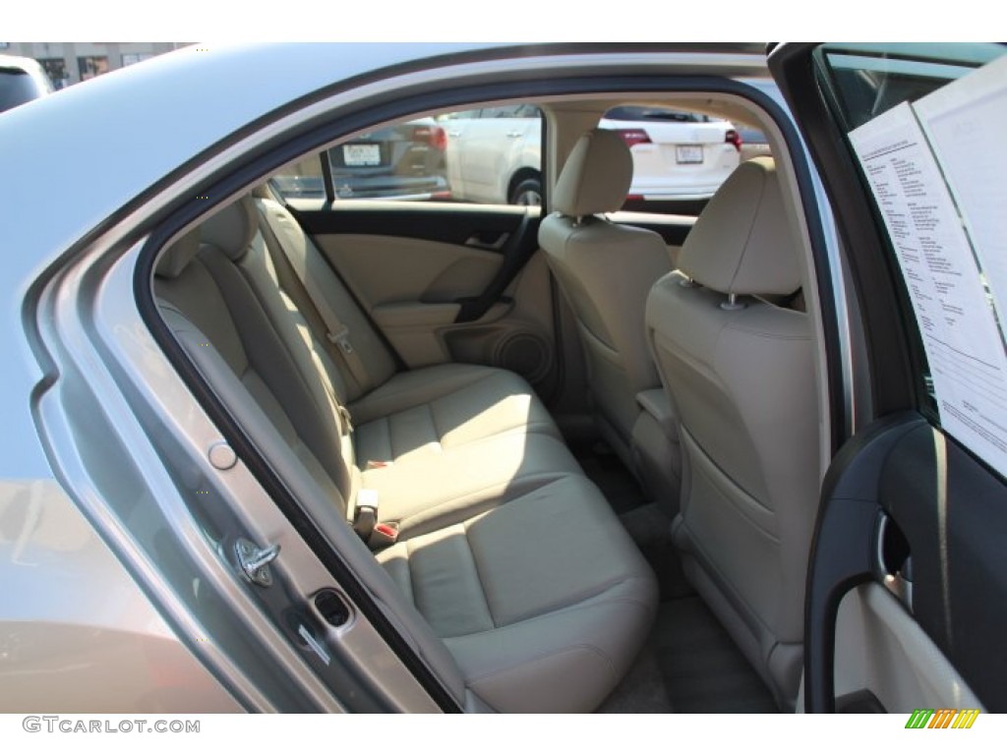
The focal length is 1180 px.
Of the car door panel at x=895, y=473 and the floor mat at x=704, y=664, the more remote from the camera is the floor mat.
